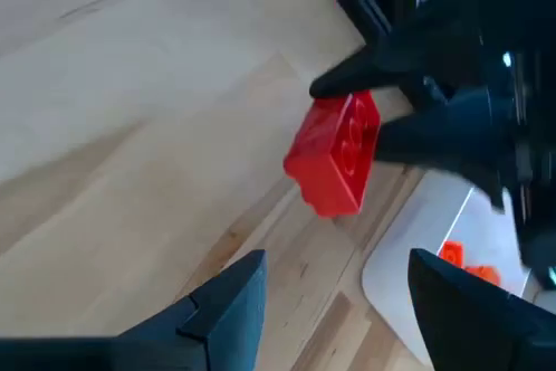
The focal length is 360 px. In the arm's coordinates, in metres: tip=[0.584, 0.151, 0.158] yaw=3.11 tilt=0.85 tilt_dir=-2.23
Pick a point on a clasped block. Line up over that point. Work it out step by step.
Clasped block: at (334, 168)
Going straight down, the gripper lands at: (192, 287)
Offset right in the image ~ 0.018 m
Offset up in the image ~ 0.043 m
Image right, in the arm's axes = (cos(yaw), sin(yaw)) = (cos(3.11), sin(3.11)) = (-1.000, 0.032)
Image up, in the arm's axes = (-sin(yaw), cos(yaw)) = (-0.032, -1.000)
Move = offset right * image right + offset up * image up = 0.018 * (-1.000, 0.032) + 0.043 * (-0.032, -1.000) = (-0.019, -0.042) m
New position = tip + move = (0.584, 0.151) + (-0.019, -0.042) = (0.565, 0.109) m
Distance to move = sqrt((-0.019)**2 + (-0.042)**2) = 0.046 m
Lined up before moving (within 0.02 m)? 0.046 >= 0.02, so no
